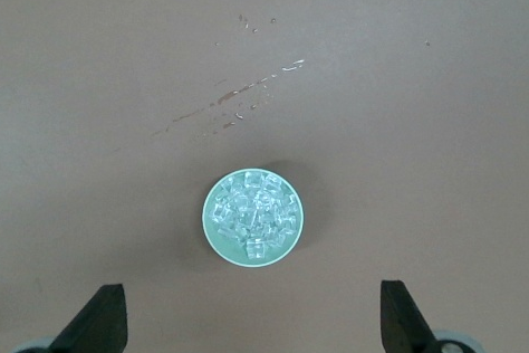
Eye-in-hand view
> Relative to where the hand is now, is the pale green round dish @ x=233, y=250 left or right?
Left
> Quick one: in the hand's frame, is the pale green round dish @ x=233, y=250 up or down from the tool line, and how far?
Down 5.9 inches
